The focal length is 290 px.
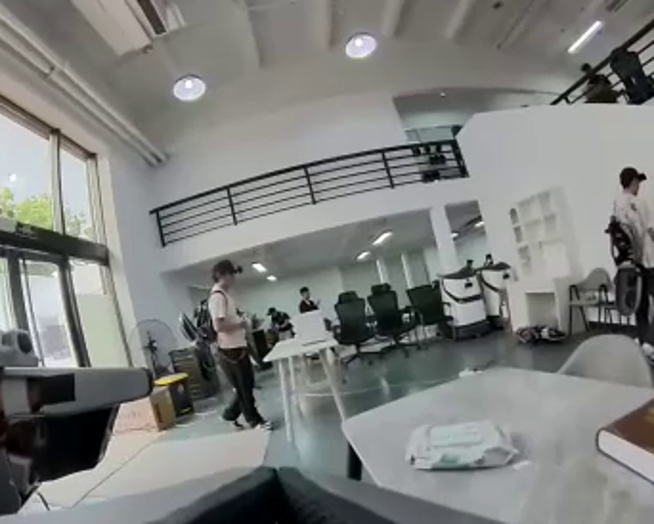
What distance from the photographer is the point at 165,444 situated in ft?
7.525

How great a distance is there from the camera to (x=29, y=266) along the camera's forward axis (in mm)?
2289

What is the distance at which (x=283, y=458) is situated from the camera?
186.8 cm

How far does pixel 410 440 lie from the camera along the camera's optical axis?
526mm

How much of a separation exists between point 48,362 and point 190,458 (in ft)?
6.725

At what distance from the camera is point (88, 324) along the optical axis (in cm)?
306.2

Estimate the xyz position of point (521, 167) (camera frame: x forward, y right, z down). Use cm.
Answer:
(418.2, 298.6, -153.9)

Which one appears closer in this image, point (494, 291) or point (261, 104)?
point (494, 291)

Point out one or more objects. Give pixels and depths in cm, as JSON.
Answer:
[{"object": "pack", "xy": [461, 446], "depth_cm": 45.5}]

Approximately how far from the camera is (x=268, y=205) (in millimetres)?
5498

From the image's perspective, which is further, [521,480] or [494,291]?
[494,291]

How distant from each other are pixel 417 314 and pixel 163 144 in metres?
6.111

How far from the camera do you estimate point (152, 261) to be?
15.604ft

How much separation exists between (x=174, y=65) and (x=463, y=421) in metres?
6.678

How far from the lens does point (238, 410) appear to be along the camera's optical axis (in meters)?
2.793

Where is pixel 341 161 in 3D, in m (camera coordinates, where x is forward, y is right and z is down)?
(5.771, 0.306, -1.986)

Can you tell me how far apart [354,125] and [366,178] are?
1.182 m

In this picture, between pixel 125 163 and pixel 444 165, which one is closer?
pixel 125 163
